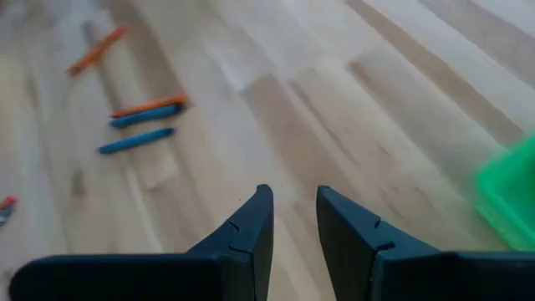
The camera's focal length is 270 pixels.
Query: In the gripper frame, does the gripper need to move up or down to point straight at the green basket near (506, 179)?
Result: down
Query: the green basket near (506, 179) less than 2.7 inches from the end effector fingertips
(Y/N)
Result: N
